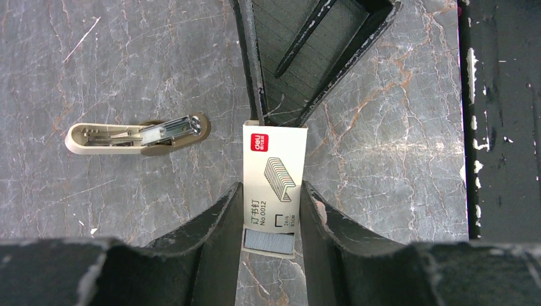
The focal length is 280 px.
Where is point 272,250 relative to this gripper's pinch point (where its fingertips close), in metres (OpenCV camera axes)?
(0.001, 0.036, 0.005)

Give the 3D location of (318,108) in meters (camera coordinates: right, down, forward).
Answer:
(0.038, -0.040, 0.240)

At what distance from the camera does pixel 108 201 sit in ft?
0.897

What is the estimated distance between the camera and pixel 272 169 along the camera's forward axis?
0.435 ft

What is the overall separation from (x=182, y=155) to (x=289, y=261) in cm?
13.7

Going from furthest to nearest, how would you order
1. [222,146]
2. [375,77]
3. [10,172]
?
[10,172] → [222,146] → [375,77]

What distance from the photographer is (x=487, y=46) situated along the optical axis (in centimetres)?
21.5

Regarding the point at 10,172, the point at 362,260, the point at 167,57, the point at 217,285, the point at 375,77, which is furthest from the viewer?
the point at 10,172

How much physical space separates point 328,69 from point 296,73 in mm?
15

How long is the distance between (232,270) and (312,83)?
86 millimetres

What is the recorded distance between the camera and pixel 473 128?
0.209 m

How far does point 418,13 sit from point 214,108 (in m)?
0.199

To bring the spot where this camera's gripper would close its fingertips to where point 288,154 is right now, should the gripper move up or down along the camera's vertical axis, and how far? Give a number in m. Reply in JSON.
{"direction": "up", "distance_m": 0.018}

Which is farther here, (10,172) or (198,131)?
(10,172)

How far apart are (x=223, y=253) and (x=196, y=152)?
7.39 inches

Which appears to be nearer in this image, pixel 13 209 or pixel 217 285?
pixel 217 285

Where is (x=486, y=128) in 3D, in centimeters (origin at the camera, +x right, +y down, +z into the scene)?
(16.0, -1.9, 20.6)

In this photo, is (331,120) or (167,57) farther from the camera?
(167,57)

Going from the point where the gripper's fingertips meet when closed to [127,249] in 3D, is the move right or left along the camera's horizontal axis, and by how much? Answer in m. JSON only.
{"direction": "left", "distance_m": 0.018}

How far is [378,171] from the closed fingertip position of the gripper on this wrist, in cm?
11.0

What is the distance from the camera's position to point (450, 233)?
20.1 cm

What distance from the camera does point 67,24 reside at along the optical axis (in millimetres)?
328

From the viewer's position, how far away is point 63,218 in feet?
0.926

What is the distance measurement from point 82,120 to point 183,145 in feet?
0.439

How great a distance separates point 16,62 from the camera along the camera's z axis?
13.27 inches

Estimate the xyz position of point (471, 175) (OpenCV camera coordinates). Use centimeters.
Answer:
(14.7, 1.6, 20.4)

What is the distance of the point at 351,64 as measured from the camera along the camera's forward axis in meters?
0.120
